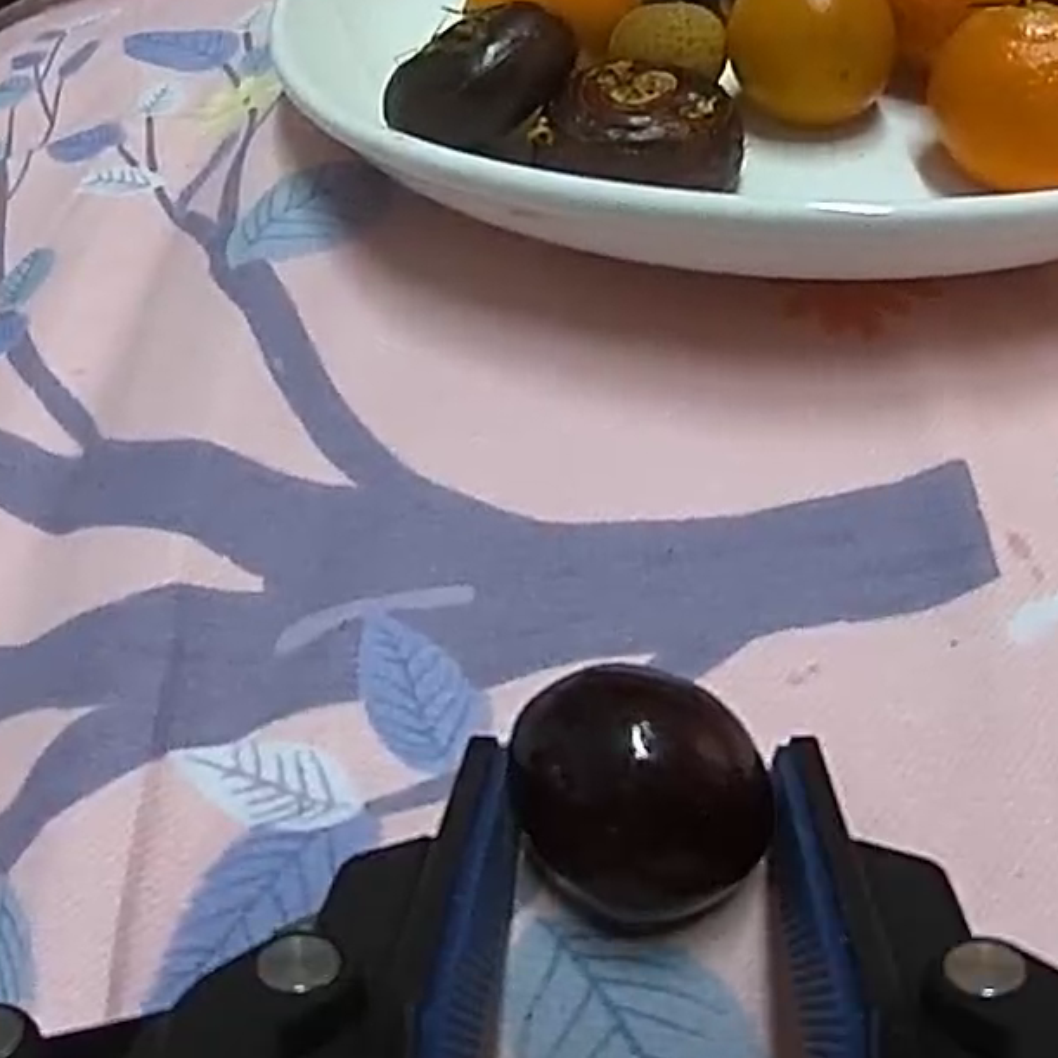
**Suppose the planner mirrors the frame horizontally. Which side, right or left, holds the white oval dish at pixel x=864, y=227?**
left

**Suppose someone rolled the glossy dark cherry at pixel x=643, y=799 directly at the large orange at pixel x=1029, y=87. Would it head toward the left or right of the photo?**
right

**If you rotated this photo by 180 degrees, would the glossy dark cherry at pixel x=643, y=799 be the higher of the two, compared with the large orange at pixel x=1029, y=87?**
yes

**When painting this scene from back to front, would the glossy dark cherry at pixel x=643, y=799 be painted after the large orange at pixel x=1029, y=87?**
yes

